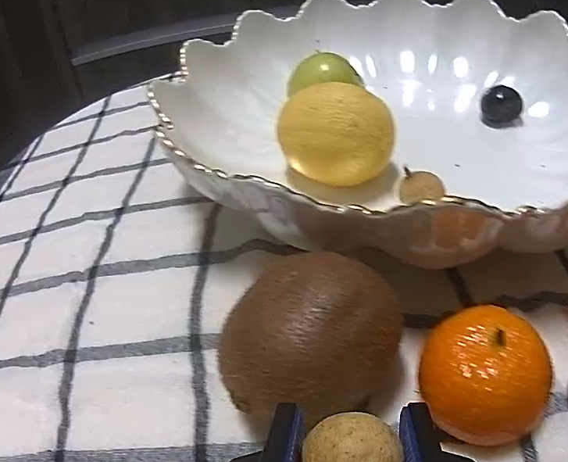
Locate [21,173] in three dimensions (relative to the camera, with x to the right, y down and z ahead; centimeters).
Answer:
(-21.6, -5.3, 35.1)

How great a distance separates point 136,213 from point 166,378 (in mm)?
122

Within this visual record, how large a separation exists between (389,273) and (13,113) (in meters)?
0.975

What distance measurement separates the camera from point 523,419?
0.129 metres

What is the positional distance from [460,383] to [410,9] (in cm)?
31.3

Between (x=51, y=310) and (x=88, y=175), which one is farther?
(x=88, y=175)

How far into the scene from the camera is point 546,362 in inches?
5.34

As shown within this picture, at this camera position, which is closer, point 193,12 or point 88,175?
point 88,175

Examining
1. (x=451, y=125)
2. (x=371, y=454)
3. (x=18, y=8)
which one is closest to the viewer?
(x=371, y=454)

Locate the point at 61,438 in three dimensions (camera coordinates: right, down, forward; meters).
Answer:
(-0.094, 0.080, 0.168)

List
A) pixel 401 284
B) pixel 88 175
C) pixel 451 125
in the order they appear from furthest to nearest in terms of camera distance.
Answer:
pixel 88 175 > pixel 451 125 > pixel 401 284

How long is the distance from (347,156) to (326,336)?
0.364 feet

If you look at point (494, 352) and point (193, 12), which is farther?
point (193, 12)

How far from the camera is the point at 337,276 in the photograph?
152 mm

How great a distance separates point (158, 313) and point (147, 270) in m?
0.032

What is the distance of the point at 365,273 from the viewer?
6.12 inches

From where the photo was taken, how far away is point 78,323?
0.705ft

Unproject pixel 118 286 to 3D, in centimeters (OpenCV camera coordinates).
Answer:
(-8.4, 2.6, 23.2)

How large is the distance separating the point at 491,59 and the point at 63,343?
0.335 m

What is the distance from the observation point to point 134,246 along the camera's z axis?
0.253m

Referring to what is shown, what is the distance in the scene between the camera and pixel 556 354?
6.58 inches

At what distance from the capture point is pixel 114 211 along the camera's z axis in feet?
0.926

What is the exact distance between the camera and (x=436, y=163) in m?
0.263
